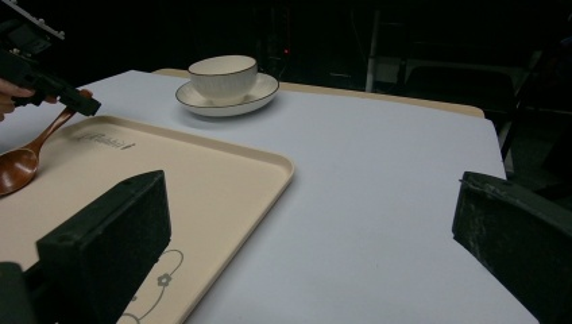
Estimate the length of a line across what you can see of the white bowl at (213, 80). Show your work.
Physical size ~ 10.1 cm
Edges: (194, 86), (256, 73)
Size in the image = sqrt((256 - 194)**2 + (86 - 73)**2) = 63 px
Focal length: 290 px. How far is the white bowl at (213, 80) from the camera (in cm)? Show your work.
Depth = focal length * physical size / size in the image = 290 * 10.1 / 63 = 46.5 cm
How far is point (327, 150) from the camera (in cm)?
38.6
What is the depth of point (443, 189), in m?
0.311
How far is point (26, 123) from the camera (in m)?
0.499
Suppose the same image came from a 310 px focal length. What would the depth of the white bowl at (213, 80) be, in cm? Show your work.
Depth = focal length * physical size / size in the image = 310 * 10.1 / 63 = 49.7 cm
